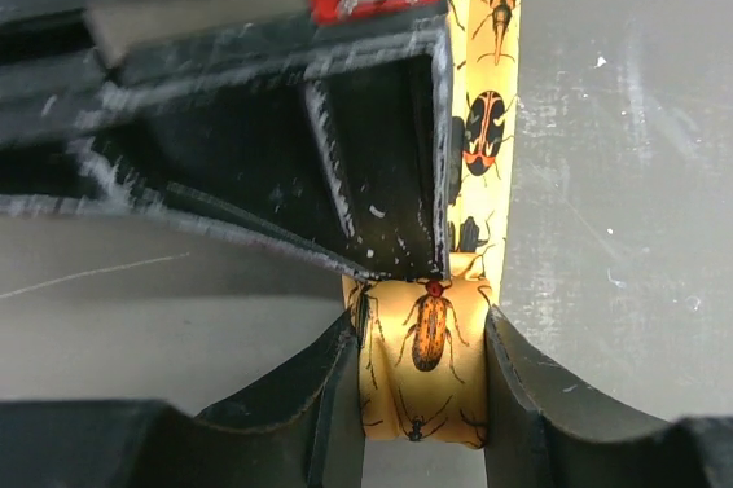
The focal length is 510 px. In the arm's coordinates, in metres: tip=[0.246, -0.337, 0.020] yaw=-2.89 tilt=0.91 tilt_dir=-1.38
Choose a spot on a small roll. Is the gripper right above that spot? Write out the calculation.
Small roll: pixel (428, 386)
Going straight down, the gripper lands at: (424, 315)
Error right in the picture ≈ -0.001 m
Error up in the picture ≈ -0.015 m
Picture right, in the arm's axes = (cos(yaw), sin(yaw)) = (cos(-2.89), sin(-2.89)) = (-0.969, -0.249)
Picture up, in the arm's axes = (-sin(yaw), cos(yaw)) = (0.249, -0.969)
Move = error right × picture right + error up × picture up = -0.001 × (-0.969, -0.249) + (-0.015) × (0.249, -0.969) = (-0.003, 0.015) m
Goal = tip + move = (0.246, -0.337) + (-0.003, 0.015) = (0.243, -0.322) m
Length of the move = √((-0.003)² + 0.015²) = 0.015 m
Lined up (within 0.02 m)? 0.015 < 0.02, so yes
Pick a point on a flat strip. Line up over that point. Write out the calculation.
Flat strip: pixel (490, 133)
Going straight down, the gripper lands at: (424, 315)
Error right in the picture ≈ 0.020 m
Error up in the picture ≈ 0.054 m
Picture right, in the arm's axes = (cos(yaw), sin(yaw)) = (cos(-2.89), sin(-2.89)) = (-0.969, -0.249)
Picture up, in the arm's axes = (-sin(yaw), cos(yaw)) = (0.249, -0.969)
Move = error right × picture right + error up × picture up = 0.020 × (-0.969, -0.249) + 0.054 × (0.249, -0.969) = (-0.006, -0.057) m
Goal = tip + move = (0.246, -0.337) + (-0.006, -0.057) = (0.240, -0.394) m
Length of the move = √((-0.006)² + (-0.057)²) = 0.057 m
Already lined up (within 0.02 m)? 0.057 ≥ 0.02, so no
